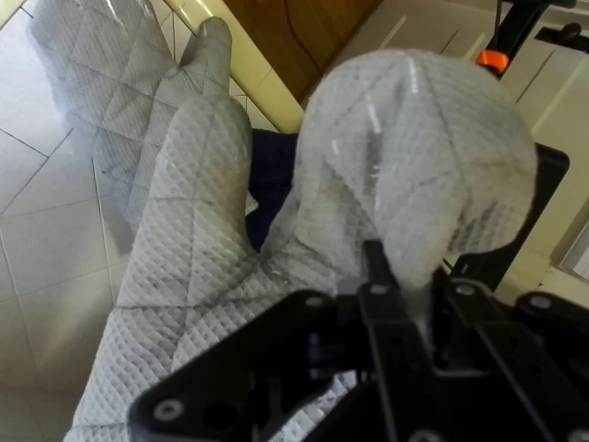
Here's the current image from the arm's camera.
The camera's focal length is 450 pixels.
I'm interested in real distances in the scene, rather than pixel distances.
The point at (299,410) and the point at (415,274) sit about 5.8 centimetres from each other.
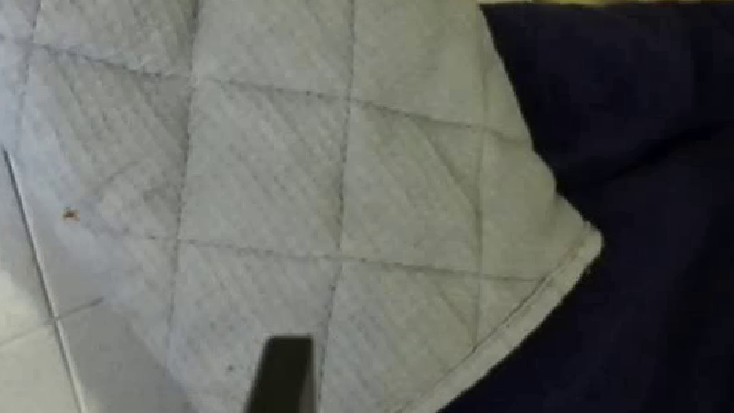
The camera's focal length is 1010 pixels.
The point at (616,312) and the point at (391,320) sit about 13.2 centimetres from each other.
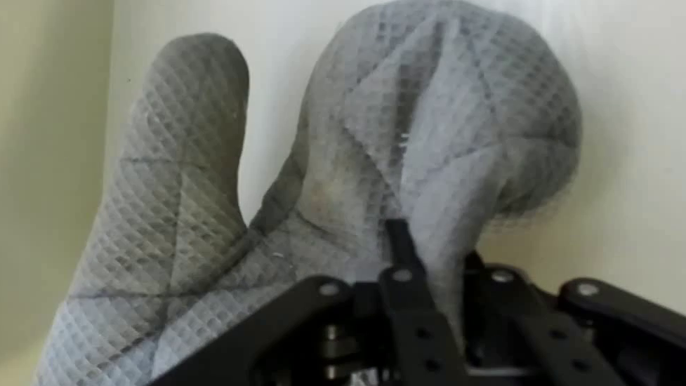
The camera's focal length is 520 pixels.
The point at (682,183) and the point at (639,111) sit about 2.7 centimetres from each other.
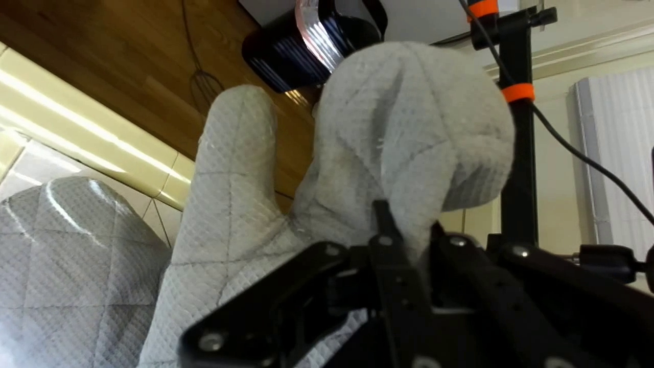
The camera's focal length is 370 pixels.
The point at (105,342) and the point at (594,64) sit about 156.3 centimetres from each other.
